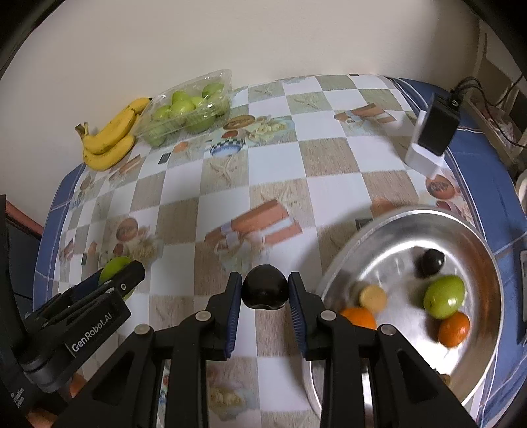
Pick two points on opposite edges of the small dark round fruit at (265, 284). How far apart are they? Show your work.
Real size ≈ 2.8 cm
Edges: (265, 264), (265, 309)
Size in pixels = 309 - 264 = 45 px
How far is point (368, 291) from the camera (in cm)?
14.7
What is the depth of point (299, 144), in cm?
24.2
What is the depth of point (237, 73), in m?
0.31
